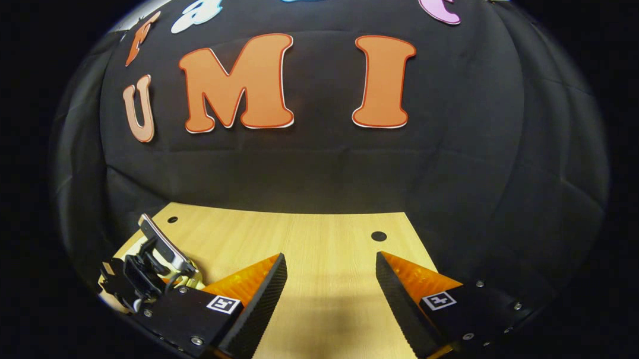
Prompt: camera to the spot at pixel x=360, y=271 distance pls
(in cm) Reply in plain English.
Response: The camera is separated from the spot at pixel x=360, y=271 by 45.3 centimetres.

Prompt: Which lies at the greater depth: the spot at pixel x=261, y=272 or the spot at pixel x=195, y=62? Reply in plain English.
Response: Of the spot at pixel x=261, y=272 and the spot at pixel x=195, y=62, the one with the larger depth is the spot at pixel x=195, y=62.

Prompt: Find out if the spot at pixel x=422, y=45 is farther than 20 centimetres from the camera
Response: yes

